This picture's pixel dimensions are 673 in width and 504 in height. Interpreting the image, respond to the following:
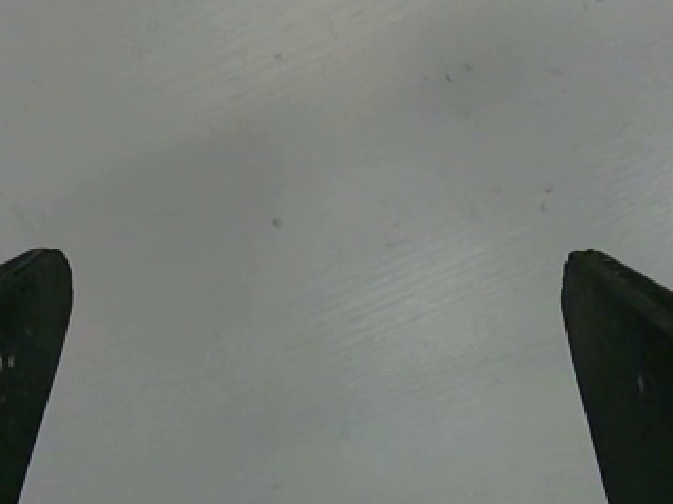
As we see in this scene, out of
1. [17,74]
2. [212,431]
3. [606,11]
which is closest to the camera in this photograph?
[606,11]

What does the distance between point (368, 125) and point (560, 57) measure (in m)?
0.073

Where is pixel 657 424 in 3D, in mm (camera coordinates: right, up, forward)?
(42, -22, 109)

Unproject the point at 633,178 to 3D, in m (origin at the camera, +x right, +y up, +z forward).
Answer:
(0.106, 0.026, 0.292)

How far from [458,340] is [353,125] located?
0.093 meters

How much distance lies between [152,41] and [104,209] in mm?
73

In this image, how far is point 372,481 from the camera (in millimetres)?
351

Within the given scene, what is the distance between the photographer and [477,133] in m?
0.297

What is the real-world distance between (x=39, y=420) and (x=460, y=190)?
0.646 ft

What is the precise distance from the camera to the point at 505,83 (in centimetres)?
28.9

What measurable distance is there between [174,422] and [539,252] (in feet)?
0.561

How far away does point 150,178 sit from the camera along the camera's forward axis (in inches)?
12.91

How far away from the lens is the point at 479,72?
0.290 m

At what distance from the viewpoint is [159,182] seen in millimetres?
328

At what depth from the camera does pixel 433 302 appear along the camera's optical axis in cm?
32.1

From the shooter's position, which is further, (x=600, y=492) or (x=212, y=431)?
(x=212, y=431)

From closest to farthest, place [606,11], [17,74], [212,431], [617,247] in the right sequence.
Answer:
1. [606,11]
2. [617,247]
3. [17,74]
4. [212,431]

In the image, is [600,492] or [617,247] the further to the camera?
[600,492]

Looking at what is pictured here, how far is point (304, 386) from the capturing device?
344 millimetres

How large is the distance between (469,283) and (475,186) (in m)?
0.038

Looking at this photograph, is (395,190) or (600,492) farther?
(600,492)

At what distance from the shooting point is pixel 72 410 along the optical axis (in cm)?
37.1

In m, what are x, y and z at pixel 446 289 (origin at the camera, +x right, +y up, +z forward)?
(0.042, -0.014, 0.319)
